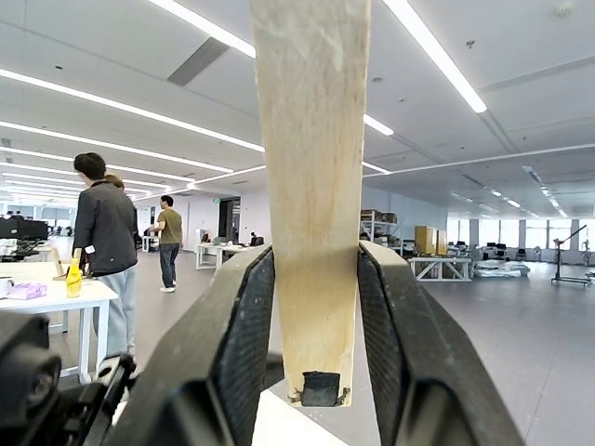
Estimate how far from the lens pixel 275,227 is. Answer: In camera coordinates, pixel 275,227 has a depth of 3.7 inches.
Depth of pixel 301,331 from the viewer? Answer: The distance from the camera to pixel 301,331 comes out to 4.3 inches.
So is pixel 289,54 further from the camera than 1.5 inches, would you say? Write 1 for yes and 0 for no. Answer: 1
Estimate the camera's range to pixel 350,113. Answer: From the viewpoint of this photo, pixel 350,113 is 3.4 inches away.
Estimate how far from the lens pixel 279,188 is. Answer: Pixel 279,188 is at a depth of 3.6 inches.
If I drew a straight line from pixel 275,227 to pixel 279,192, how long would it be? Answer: Pixel 279,192 lies at a distance from pixel 275,227 of about 0.5 inches.
